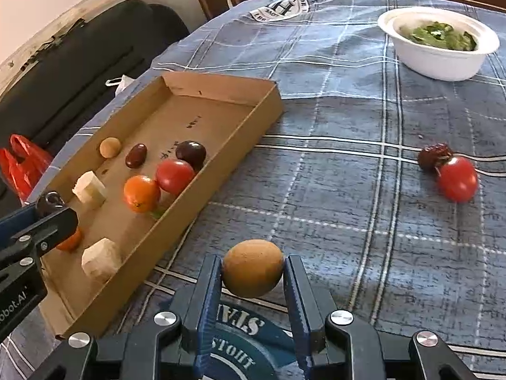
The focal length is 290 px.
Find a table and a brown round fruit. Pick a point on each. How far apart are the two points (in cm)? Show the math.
Table: pixel (454, 265), depth ~ 15.0 cm
Brown round fruit: pixel (252, 267), depth ~ 11.2 cm
Gap across the image ~ 13.3 cm
Depth gap = 15.0 - 11.2 = 3.8 cm
Distance = sqrt(gap across the image**2 + depth gap**2) = sqrt(13.3**2 + 3.8**2) = 13.8 cm
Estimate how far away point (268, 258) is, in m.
0.114
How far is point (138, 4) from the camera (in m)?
1.042
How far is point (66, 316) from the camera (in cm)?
20.0
